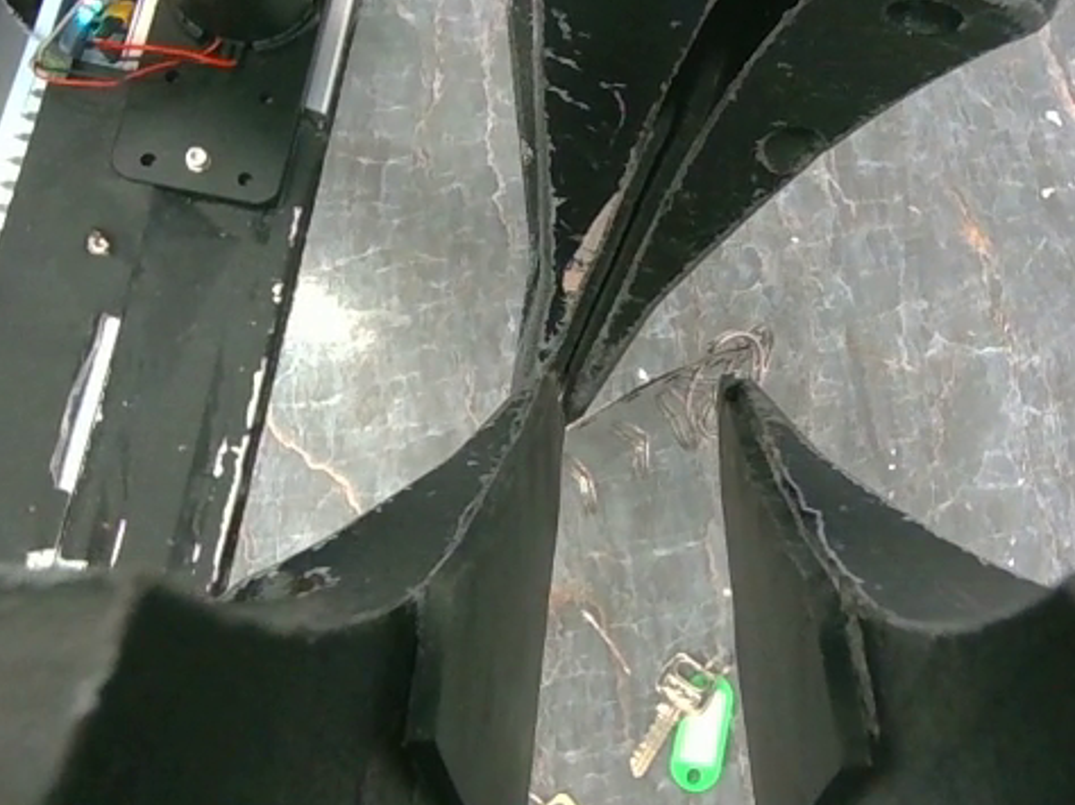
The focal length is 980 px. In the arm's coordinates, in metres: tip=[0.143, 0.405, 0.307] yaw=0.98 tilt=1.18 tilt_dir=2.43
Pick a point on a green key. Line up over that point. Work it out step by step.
Green key: pixel (697, 763)
Where the gripper would land: (460, 509)
Error right in the picture ~ 0.105 m
Error up in the picture ~ -0.106 m
Picture right, in the arm's axes = (cos(yaw), sin(yaw)) = (cos(0.98), sin(0.98)) = (0.557, 0.830)
Picture up, in the arm's axes = (-sin(yaw), cos(yaw)) = (-0.830, 0.557)
Move = error right * picture right + error up * picture up = 0.105 * (0.557, 0.830) + (-0.106) * (-0.830, 0.557) = (0.146, 0.028) m
Goal = tip + move = (0.143, 0.405) + (0.146, 0.028) = (0.289, 0.433) m
Distance to move = sqrt(0.146**2 + 0.028**2) = 0.149 m
Lined up before moving (within 0.02 m)? 0.149 >= 0.02, so no
